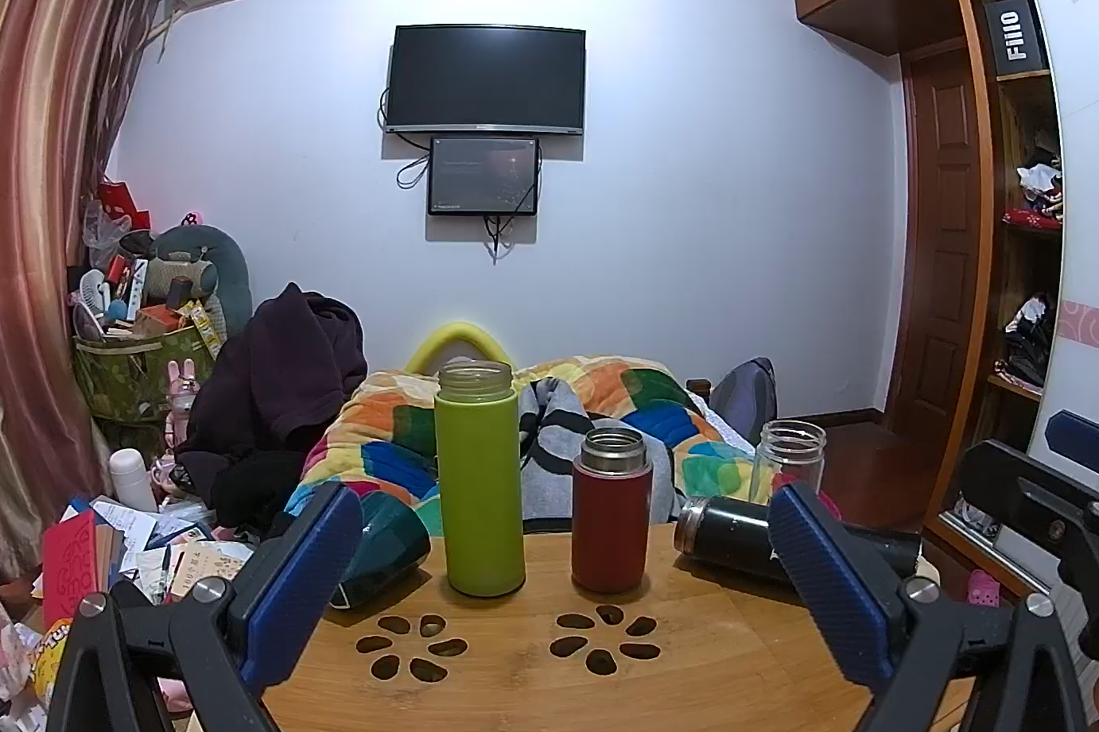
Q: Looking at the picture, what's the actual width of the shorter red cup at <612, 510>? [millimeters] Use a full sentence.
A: A gripper closing on the shorter red cup at <612, 510> needs an opening of about 60 mm.
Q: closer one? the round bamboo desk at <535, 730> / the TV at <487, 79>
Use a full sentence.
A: In the depth comparison of the round bamboo desk at <535, 730> and the TV at <487, 79>, the closer one is the round bamboo desk.
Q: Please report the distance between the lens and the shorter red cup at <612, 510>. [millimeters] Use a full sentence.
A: The shorter red cup at <612, 510> is at a depth of 340 mm.
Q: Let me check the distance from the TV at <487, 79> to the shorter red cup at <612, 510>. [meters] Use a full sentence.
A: Going straight from the TV at <487, 79> to the shorter red cup at <612, 510> covers 1.731 m.
